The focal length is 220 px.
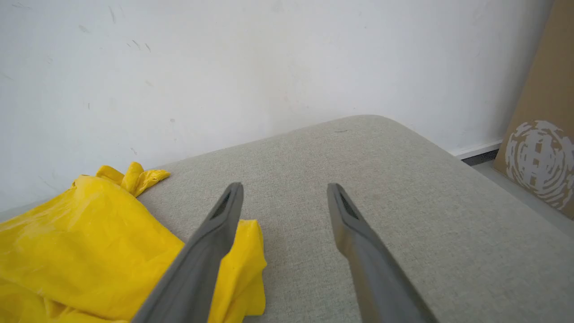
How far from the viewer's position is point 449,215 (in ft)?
0.694

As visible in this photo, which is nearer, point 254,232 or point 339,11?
point 254,232

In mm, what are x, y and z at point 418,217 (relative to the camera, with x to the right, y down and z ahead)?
(130, 55, 214)

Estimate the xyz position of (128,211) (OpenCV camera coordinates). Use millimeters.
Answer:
(-186, 60, 260)

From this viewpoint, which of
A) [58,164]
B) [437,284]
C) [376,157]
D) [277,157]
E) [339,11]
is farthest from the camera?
[58,164]

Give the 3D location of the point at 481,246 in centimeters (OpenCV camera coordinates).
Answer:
(16.7, 7.3, 18.2)

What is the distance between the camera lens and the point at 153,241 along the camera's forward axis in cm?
22.8

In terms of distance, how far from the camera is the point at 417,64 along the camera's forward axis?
528 mm

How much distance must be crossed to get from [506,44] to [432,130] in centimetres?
26.9

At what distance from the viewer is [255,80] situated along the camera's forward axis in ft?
1.618

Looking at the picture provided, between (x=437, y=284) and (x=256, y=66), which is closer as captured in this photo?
(x=437, y=284)

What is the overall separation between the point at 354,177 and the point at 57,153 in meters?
0.684

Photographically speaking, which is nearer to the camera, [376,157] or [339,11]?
[376,157]

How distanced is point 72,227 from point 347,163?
0.349 meters

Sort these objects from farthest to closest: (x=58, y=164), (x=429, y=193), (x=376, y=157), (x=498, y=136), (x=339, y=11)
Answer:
(x=498, y=136)
(x=58, y=164)
(x=339, y=11)
(x=376, y=157)
(x=429, y=193)

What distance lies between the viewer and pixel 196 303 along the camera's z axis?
63mm

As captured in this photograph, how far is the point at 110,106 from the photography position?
0.476 metres

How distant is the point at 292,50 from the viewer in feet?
1.539

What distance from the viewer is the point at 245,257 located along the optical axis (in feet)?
0.568

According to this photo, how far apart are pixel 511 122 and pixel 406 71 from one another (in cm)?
37.5

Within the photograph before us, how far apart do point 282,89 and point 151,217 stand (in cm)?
37.6

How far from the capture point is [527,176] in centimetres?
59.3

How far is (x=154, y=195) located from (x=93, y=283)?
138 millimetres
